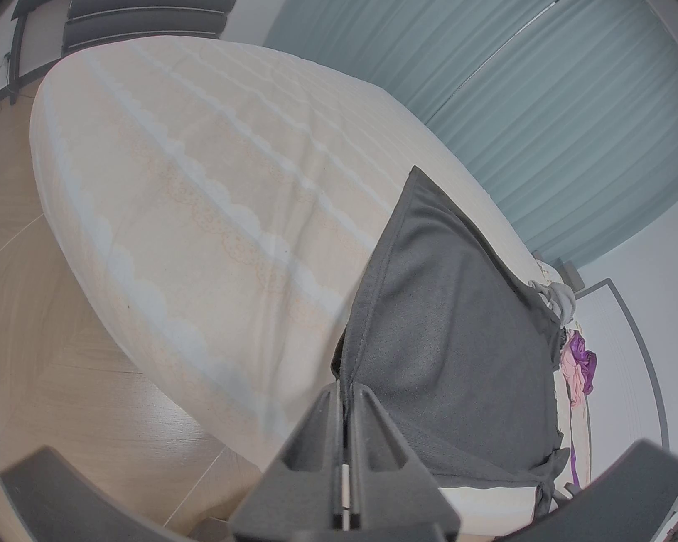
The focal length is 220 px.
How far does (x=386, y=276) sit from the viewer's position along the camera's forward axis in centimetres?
17.5

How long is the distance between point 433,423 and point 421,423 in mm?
13

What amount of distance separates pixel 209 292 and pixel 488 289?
351 millimetres

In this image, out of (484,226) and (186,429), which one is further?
(484,226)

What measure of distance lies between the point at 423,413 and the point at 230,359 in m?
0.13

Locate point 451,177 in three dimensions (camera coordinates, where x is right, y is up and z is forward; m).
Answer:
(0.342, 0.291, 0.585)

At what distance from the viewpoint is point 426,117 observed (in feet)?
4.09

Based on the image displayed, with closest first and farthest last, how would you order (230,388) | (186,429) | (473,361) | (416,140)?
(230,388) → (473,361) → (186,429) → (416,140)

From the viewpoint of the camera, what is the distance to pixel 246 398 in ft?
0.31

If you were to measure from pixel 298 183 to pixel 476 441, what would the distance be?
0.27 m

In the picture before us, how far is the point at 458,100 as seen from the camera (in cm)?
108.0

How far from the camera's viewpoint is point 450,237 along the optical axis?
29.5cm

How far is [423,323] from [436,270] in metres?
0.08

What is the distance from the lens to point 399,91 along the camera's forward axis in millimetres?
1219

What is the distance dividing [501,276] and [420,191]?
235 mm

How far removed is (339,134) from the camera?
0.28 m

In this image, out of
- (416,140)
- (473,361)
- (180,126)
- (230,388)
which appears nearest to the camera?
(230,388)

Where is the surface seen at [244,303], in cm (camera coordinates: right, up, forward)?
(-5.3, -1.8, 11.4)

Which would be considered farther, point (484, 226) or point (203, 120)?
point (484, 226)

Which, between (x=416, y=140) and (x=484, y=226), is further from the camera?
(x=416, y=140)

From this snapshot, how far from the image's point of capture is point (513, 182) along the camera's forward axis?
1197mm

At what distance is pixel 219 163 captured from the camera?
14.7 cm

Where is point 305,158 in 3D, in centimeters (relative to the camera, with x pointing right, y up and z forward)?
(-3.5, 11.6, 20.9)
